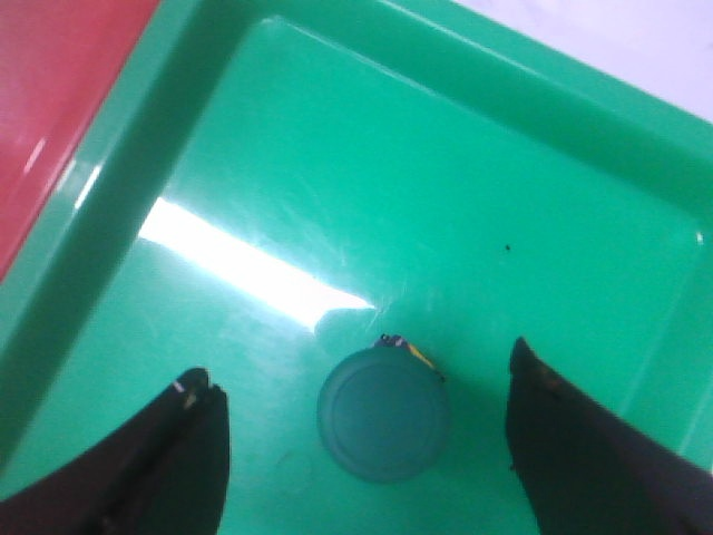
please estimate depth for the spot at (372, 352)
16.0 centimeters

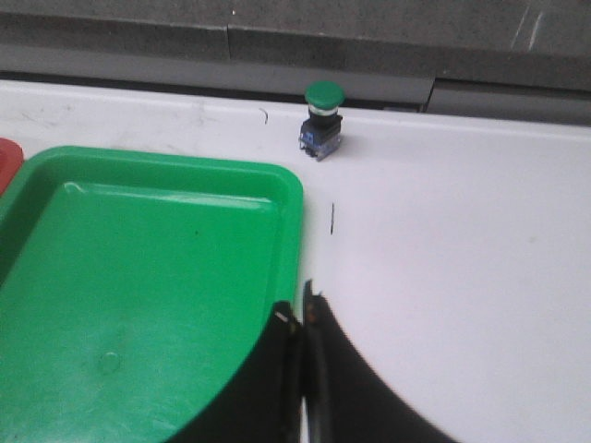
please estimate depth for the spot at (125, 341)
35.0 centimeters

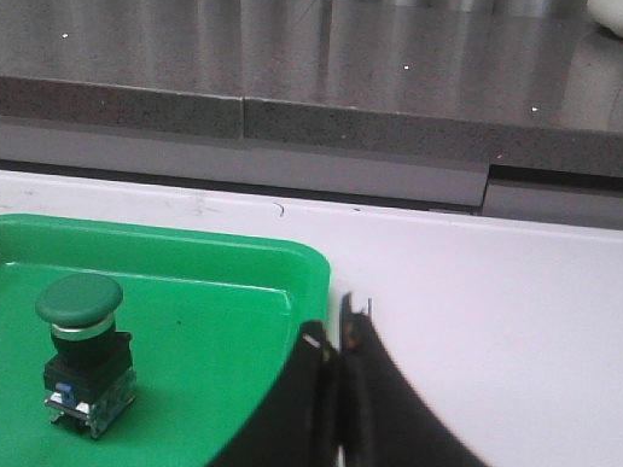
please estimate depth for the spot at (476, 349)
39.1 centimeters

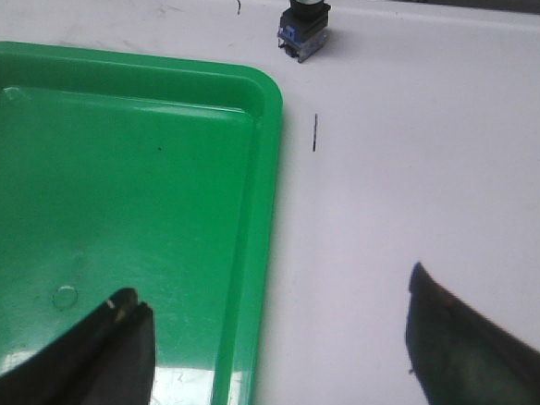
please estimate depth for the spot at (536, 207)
35.4 centimeters

